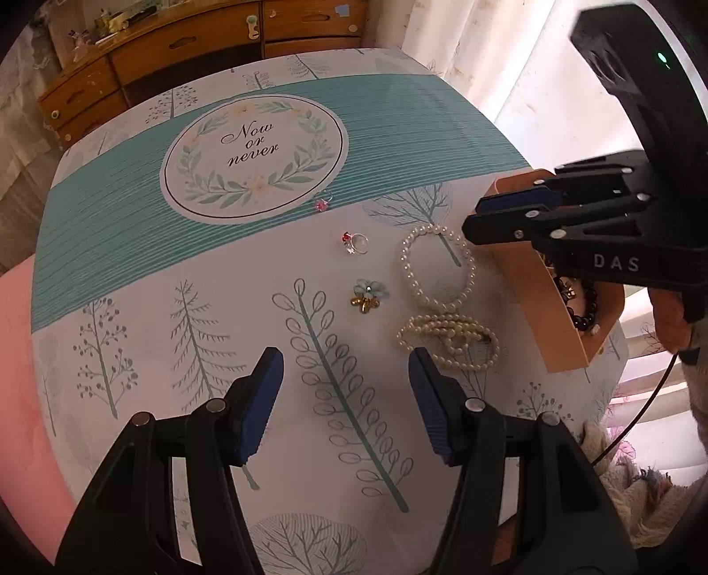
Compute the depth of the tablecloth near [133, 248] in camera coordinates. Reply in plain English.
Along the camera's viewing axis, the tablecloth near [133, 248] is 0.190m out.
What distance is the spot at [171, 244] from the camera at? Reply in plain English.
The spot at [171, 244] is at a depth of 0.195m.
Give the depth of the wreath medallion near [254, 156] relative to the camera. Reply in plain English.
In this image, the depth of the wreath medallion near [254, 156] is roughly 0.237m.
